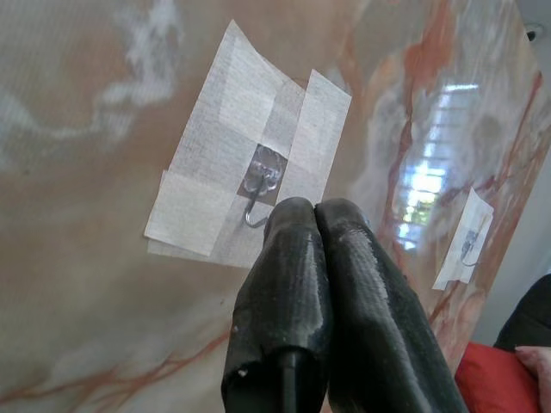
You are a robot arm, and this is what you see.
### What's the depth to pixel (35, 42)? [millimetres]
The depth is 96 mm.

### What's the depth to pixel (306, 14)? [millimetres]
The depth is 156 mm.

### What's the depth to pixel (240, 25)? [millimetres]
The depth is 136 mm.

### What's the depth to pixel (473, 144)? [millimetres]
The depth is 316 mm.

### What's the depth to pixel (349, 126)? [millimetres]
The depth is 195 mm.

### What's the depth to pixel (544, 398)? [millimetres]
The depth is 863 mm.

